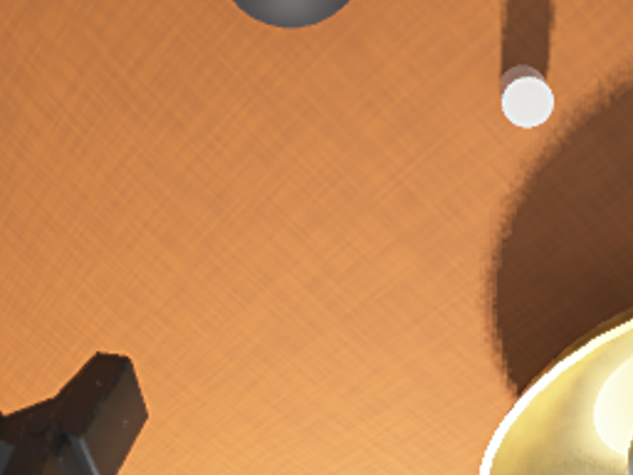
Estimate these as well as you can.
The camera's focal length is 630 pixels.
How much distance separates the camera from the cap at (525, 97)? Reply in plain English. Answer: The cap at (525, 97) has a depth from the camera of 6.7 inches.
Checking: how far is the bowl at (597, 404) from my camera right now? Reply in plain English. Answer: Measured from the camera, the bowl at (597, 404) is 9.2 inches away.
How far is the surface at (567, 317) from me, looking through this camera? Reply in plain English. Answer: The surface at (567, 317) is at a depth of 8.7 inches.
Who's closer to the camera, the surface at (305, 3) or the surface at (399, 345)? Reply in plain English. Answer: In the depth comparison of the surface at (305, 3) and the surface at (399, 345), the closer one is the surface at (305, 3).
